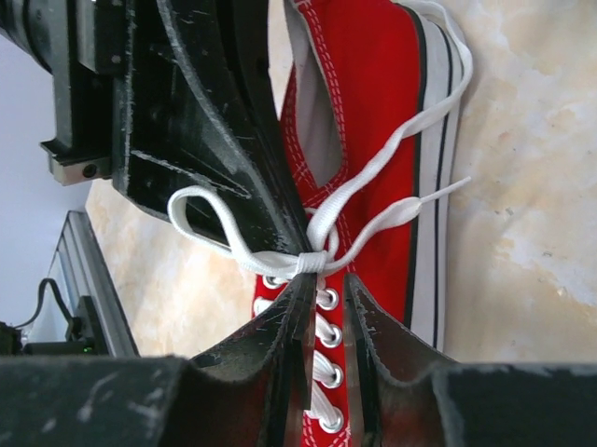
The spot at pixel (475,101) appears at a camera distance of 0.17 m.
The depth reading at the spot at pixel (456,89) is 0.17 m.
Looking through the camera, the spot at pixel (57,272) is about 0.67 m away.
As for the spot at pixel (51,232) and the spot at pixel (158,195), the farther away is the spot at pixel (51,232).
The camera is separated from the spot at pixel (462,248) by 0.17 m.
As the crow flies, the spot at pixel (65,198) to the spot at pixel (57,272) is 0.12 m.
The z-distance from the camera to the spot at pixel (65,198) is 0.68 m.
